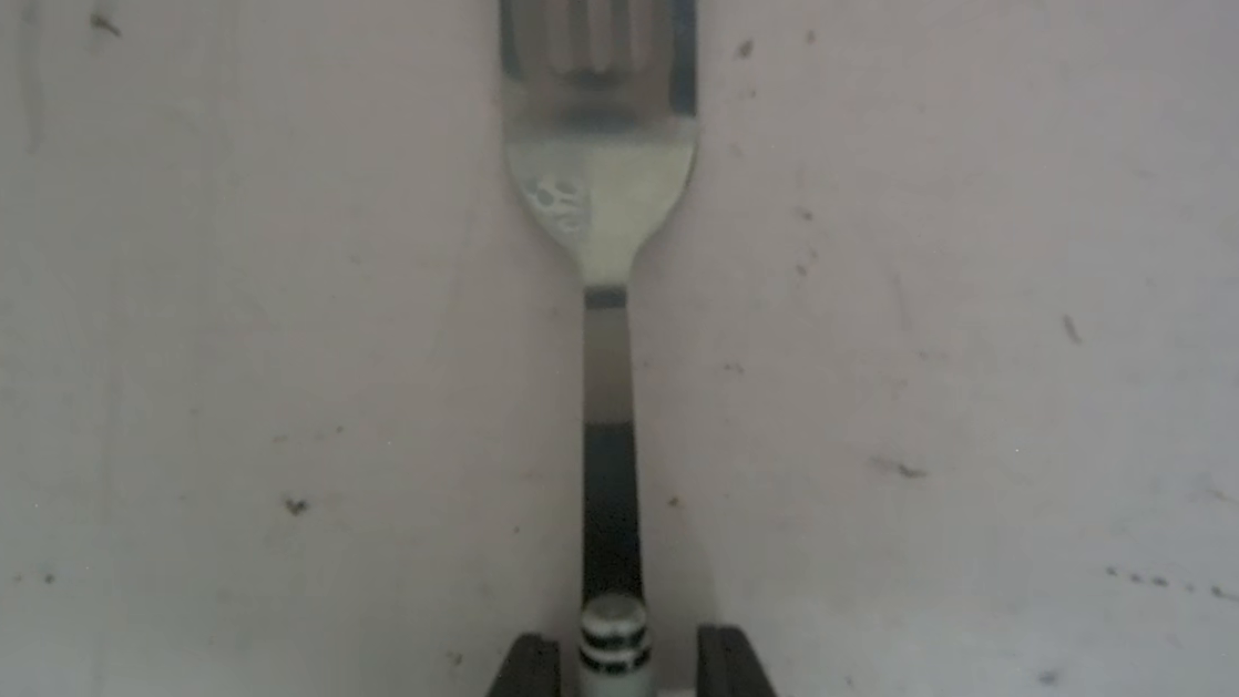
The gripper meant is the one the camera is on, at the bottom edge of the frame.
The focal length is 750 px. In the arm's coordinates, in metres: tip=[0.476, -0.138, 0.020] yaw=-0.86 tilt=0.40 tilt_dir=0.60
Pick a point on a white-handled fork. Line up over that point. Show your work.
White-handled fork: pixel (602, 248)
Going straight down, the gripper lands at: (632, 676)
Gap right in the picture ~ -0.003 m
Gap up in the picture ~ 0.052 m
Picture right, in the arm's axes = (cos(yaw), sin(yaw)) = (cos(-0.86), sin(-0.86)) = (0.652, -0.758)
Picture up, in the arm's axes = (-sin(yaw), cos(yaw)) = (0.758, 0.652)
Move = gap right * picture right + gap up * picture up = -0.003 * (0.652, -0.758) + 0.052 * (0.758, 0.652) = (0.037, 0.036) m
Goal = tip + move = (0.476, -0.138) + (0.037, 0.036) = (0.513, -0.102) m
Length of the move = sqrt(0.037**2 + 0.036**2) = 0.052 m
Lined up already (within 0.02 m)? 0.052 >= 0.02, so no
